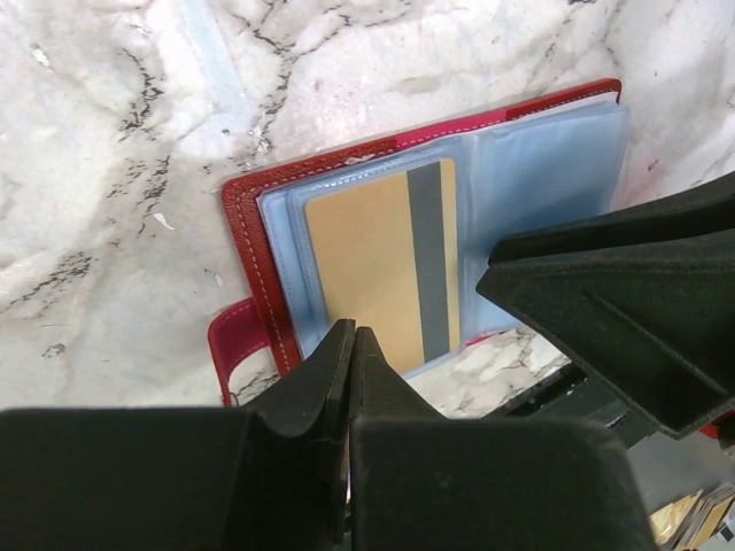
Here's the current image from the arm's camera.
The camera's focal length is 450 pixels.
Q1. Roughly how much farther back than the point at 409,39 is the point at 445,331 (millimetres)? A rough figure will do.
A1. 52 mm.

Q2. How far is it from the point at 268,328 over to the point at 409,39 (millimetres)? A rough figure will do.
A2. 103 mm.

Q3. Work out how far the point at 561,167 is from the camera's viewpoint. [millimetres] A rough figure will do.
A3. 175 mm.

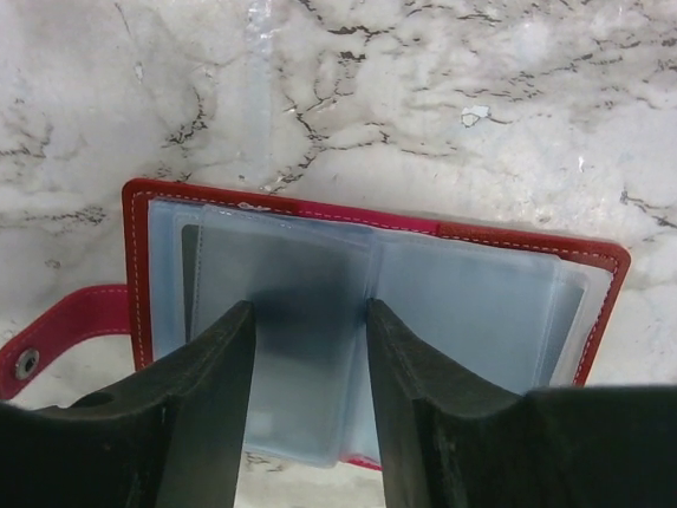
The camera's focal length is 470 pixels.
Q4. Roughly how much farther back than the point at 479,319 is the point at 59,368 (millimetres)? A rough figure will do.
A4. 44 mm.

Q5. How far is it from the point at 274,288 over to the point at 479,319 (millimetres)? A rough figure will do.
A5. 64 mm.

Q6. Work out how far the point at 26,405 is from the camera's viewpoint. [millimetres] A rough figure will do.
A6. 199 mm.

